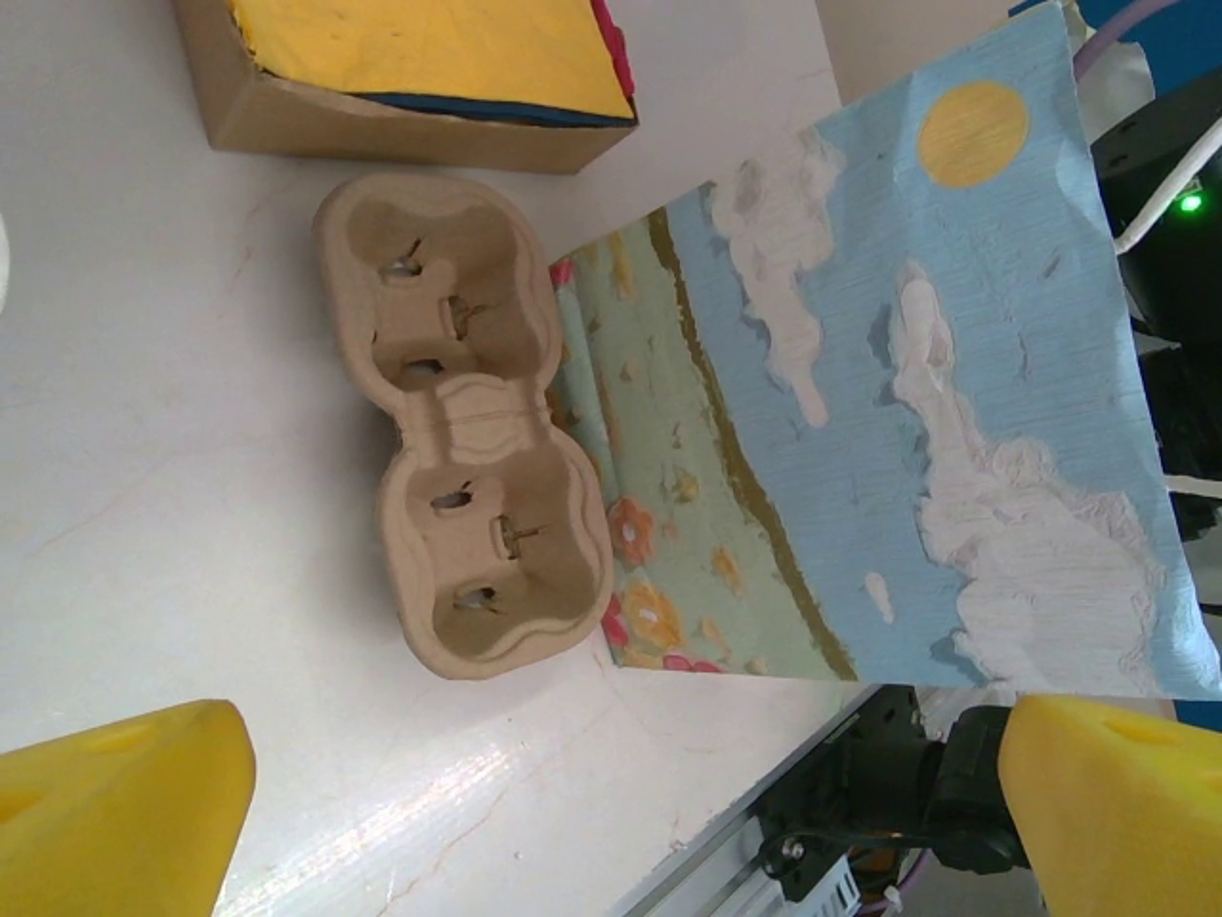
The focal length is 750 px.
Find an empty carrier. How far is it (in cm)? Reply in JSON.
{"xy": [464, 421], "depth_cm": 31.2}
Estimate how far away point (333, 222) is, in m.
0.29
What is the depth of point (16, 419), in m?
0.25
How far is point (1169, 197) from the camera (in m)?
0.20
